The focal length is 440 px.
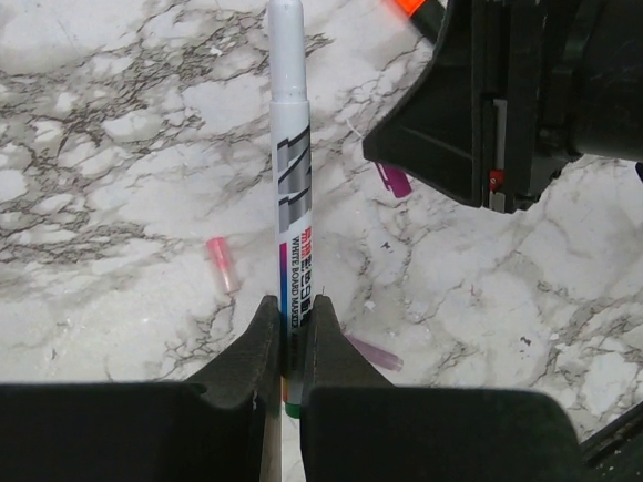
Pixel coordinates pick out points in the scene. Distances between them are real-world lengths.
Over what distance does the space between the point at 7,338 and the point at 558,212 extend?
1.387 feet

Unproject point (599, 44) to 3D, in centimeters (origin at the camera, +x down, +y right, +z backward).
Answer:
(-6.1, 8.6, -13.5)

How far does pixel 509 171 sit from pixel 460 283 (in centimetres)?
19.1

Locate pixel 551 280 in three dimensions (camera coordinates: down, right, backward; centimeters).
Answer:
(3.3, 19.0, -35.6)

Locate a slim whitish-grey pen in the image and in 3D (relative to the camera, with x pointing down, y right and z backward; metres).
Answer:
[289, 168], at (-0.018, -0.008, -0.108)

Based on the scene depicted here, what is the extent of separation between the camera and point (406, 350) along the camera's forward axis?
0.33 metres

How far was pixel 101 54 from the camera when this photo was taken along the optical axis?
314mm

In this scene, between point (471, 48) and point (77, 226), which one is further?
point (77, 226)

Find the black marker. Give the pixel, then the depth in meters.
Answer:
[411,1], 0.353 meters

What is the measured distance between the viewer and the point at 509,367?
13.32 inches

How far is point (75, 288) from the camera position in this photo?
0.29 metres

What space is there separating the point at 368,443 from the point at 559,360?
378 millimetres

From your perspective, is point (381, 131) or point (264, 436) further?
point (381, 131)

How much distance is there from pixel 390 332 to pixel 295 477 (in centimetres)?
27.3

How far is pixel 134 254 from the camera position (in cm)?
29.9

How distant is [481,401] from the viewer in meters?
0.03

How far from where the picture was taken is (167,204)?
0.31m

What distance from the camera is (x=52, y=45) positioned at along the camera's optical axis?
308mm

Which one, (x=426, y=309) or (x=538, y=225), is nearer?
(x=426, y=309)
